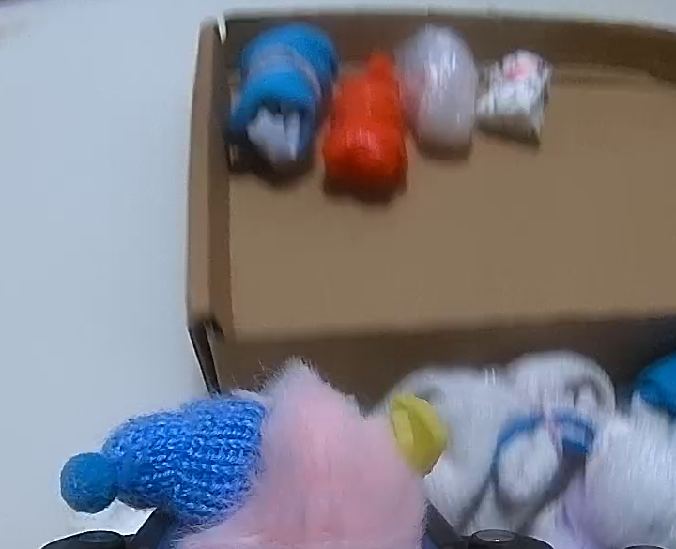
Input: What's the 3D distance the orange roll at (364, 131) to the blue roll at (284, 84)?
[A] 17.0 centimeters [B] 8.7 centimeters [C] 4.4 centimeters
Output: C
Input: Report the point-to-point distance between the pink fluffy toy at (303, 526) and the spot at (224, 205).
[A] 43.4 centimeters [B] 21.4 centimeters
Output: B
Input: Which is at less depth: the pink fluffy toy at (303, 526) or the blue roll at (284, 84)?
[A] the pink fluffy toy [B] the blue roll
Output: A
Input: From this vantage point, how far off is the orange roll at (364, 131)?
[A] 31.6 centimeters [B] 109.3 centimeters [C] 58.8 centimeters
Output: A
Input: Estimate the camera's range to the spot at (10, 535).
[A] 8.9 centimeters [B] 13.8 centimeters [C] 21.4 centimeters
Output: C
